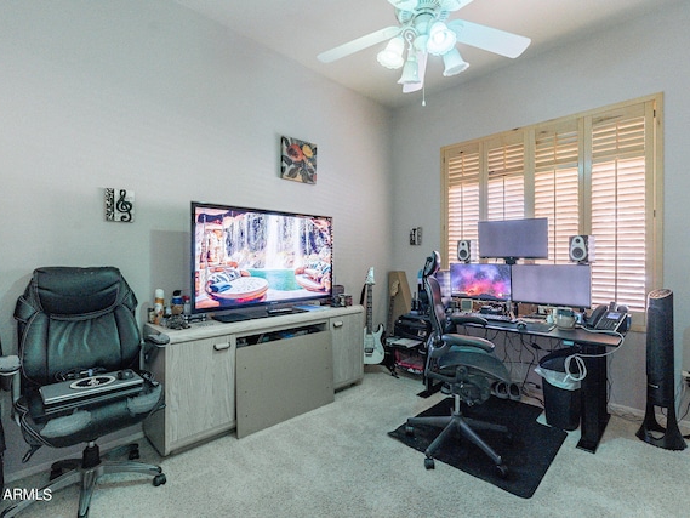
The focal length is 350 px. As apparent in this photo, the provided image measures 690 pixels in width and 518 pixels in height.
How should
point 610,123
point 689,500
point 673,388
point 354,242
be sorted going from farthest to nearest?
point 354,242, point 610,123, point 673,388, point 689,500

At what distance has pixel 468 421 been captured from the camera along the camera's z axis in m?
2.19

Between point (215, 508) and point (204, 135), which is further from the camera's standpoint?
point (204, 135)

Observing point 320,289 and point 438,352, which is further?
point 320,289

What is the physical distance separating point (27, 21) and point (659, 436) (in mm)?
4573

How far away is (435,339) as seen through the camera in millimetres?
2178

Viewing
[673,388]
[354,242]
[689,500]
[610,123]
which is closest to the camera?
[689,500]

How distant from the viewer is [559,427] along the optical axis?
2.40 meters

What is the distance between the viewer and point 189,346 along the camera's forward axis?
211cm

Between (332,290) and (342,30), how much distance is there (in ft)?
7.09

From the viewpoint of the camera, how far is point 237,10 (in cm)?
251

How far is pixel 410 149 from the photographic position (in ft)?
13.4

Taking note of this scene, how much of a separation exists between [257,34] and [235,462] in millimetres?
3107

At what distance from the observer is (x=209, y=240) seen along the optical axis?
7.81ft

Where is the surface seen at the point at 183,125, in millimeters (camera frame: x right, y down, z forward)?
(-1163, -964, 2524)

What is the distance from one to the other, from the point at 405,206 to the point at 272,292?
2093 mm

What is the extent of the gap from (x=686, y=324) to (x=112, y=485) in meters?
3.75

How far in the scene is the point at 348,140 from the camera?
373 centimetres

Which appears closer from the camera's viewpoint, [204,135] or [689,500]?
[689,500]

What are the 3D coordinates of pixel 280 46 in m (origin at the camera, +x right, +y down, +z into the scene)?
(-0.55, -1.82, 2.97)

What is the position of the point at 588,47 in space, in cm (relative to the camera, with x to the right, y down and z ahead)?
(199, -172, 277)

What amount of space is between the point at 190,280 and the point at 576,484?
8.36 ft

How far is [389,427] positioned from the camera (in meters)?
2.43
